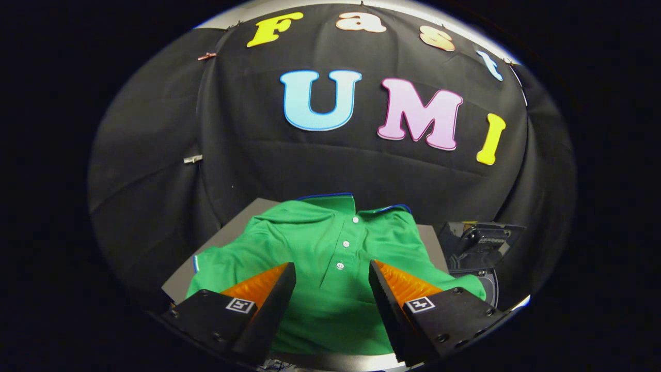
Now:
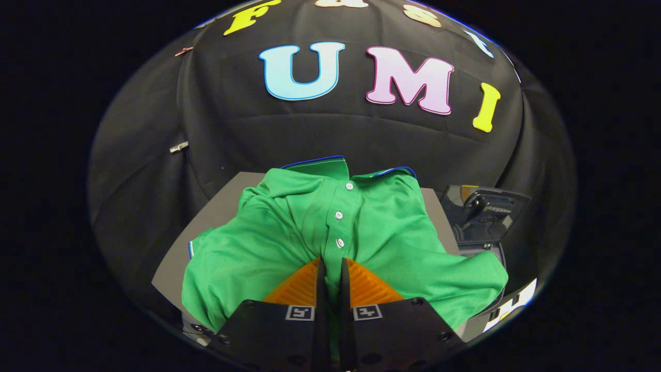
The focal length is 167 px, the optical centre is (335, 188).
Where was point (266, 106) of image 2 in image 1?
[282, 132]
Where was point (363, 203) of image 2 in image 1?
[367, 234]
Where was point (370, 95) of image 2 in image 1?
[381, 130]
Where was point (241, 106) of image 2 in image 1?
[259, 129]
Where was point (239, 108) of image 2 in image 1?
[256, 130]
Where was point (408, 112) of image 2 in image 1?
[415, 148]
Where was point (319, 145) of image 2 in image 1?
[329, 176]
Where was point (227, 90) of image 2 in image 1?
[246, 110]
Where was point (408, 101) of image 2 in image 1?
[416, 137]
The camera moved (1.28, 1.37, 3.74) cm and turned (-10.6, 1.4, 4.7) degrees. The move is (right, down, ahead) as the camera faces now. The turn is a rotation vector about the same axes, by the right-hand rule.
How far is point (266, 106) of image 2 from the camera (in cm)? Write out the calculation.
Match in image 1: (282, 132)
Lens distortion: too large to triangulate
Depth by eye ≈ 60.1 cm
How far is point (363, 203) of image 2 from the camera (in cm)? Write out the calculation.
Match in image 1: (367, 234)
Lens distortion: too large to triangulate
Depth by eye ≈ 19.0 cm
